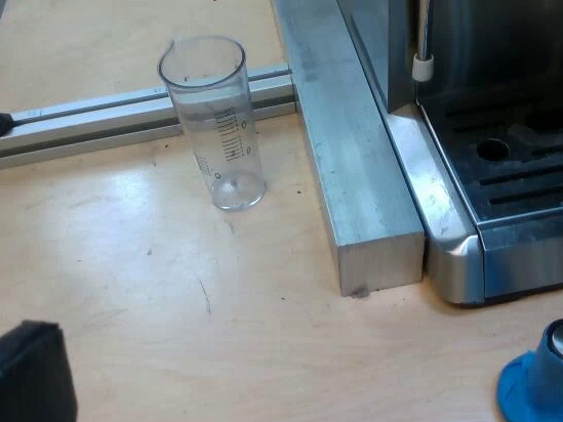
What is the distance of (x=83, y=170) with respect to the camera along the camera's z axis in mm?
497

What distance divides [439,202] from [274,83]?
0.193m

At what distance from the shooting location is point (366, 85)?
17.41 inches

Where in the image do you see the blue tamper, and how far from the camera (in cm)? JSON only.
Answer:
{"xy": [537, 403], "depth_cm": 30.3}

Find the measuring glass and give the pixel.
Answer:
(217, 124)

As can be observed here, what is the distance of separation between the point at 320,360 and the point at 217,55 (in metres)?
0.198

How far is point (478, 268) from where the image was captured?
0.339m

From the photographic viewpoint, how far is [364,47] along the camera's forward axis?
0.464 metres

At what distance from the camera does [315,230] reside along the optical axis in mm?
425

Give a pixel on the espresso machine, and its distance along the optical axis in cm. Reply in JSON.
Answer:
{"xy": [543, 175], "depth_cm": 35.7}

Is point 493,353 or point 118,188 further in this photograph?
point 118,188

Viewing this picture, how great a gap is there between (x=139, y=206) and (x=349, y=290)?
175 millimetres

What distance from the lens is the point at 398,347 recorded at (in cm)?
36.0

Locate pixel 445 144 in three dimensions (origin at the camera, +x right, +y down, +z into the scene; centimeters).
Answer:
(10.2, -4.1, 38.3)

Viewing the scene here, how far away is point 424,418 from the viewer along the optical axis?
33.1 cm

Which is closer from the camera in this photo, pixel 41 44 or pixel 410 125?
pixel 410 125

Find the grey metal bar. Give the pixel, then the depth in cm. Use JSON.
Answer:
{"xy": [353, 165], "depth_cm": 39.1}

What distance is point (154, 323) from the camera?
0.394 meters

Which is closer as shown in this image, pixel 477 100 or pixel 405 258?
pixel 405 258

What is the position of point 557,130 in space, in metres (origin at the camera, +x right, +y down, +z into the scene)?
(0.170, -0.050, 0.380)

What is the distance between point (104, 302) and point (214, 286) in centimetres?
7.2
